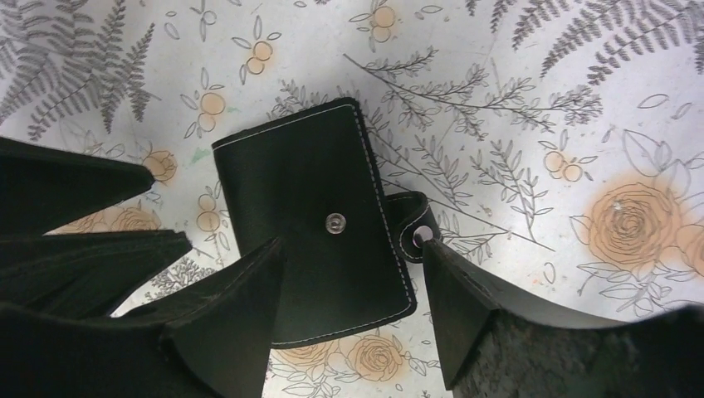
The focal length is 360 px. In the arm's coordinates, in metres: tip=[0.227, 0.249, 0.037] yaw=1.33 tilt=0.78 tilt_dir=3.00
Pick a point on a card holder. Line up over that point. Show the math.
Card holder: pixel (296, 165)
Going straight down, the gripper lands at: (357, 238)
Gap right in the image ≈ -0.028 m
Gap up in the image ≈ 0.033 m
Image right, in the arm's axes = (cos(yaw), sin(yaw)) = (cos(1.33), sin(1.33)) = (0.238, 0.971)
Image up, in the arm's axes = (-sin(yaw), cos(yaw)) = (-0.971, 0.238)
Move = gap right × image right + gap up × image up = -0.028 × (0.238, 0.971) + 0.033 × (-0.971, 0.238) = (-0.039, -0.019) m
Goal = tip + move = (0.227, 0.249) + (-0.039, -0.019) = (0.188, 0.230) m
Distance to move = √((-0.039)² + (-0.019)²) = 0.043 m
Already lined up (within 0.02 m)? 0.043 ≥ 0.02, so no
